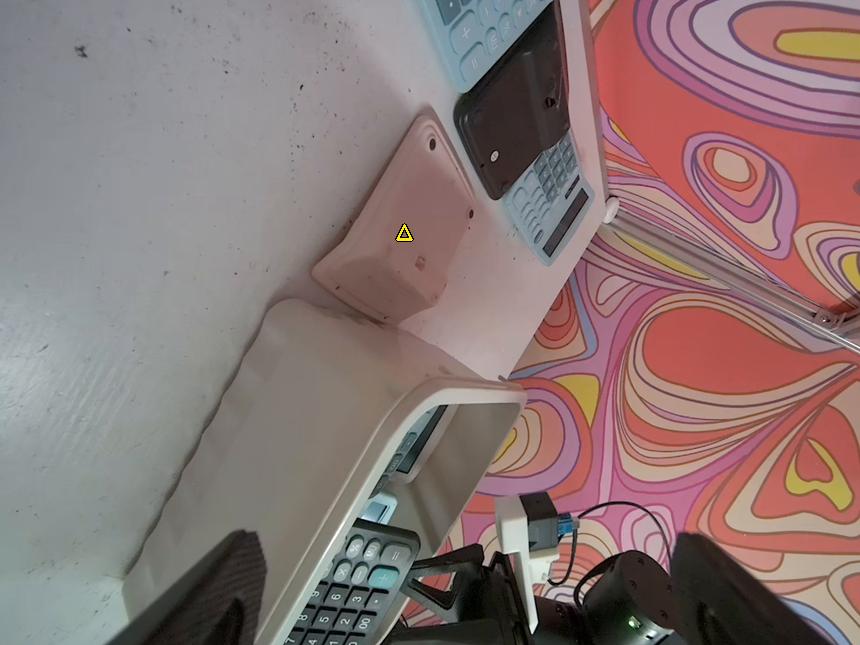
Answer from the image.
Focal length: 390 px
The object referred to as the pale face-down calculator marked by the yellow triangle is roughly 14.7 cm long.
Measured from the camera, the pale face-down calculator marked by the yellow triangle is 30.0 cm away.
